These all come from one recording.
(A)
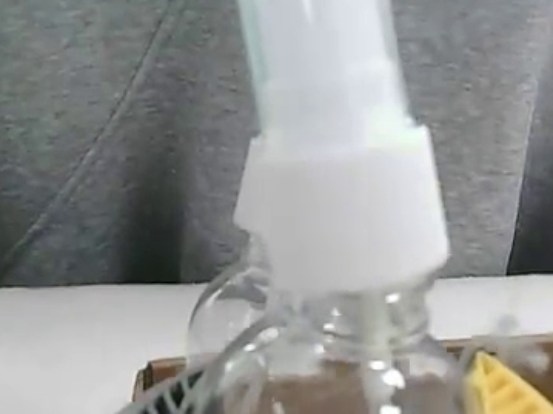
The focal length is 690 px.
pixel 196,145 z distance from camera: 372 millimetres.
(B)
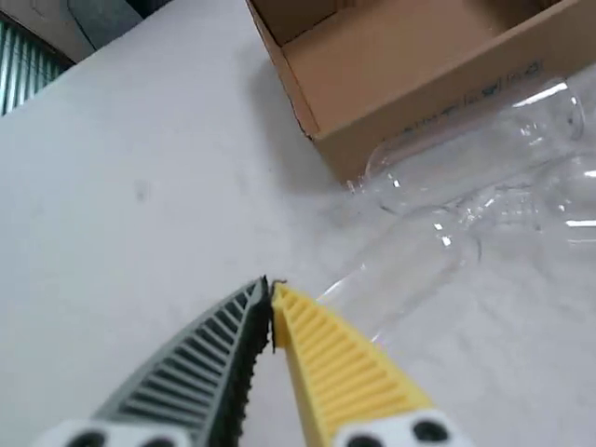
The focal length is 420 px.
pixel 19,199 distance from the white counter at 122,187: 173 millimetres.
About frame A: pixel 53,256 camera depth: 400 millimetres.
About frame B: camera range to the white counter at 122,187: 374 millimetres.
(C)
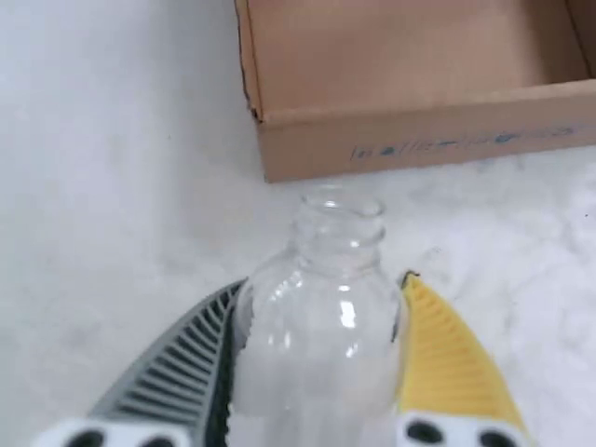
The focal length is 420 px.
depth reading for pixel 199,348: 98 millimetres.
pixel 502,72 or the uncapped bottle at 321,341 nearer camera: The uncapped bottle at 321,341.
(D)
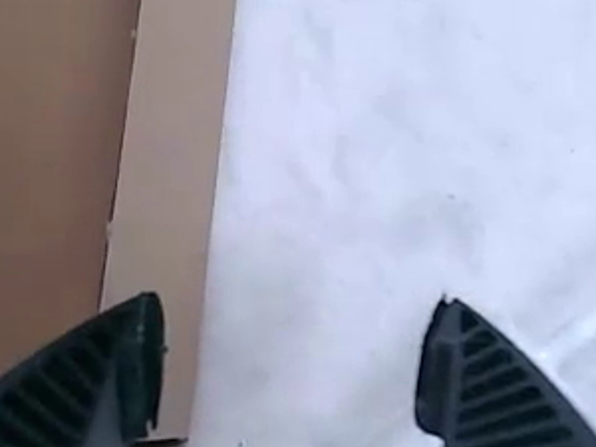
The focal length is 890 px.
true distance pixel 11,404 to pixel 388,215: 110 millimetres.
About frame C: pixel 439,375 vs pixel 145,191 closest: Pixel 439,375.
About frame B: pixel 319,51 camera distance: 337 millimetres.
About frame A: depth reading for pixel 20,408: 271 millimetres.
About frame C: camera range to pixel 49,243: 176 millimetres.
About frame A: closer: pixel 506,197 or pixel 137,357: Pixel 137,357.
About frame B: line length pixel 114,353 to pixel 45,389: 71 millimetres.
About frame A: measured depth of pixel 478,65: 335 millimetres.
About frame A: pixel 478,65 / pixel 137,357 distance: 208 millimetres.
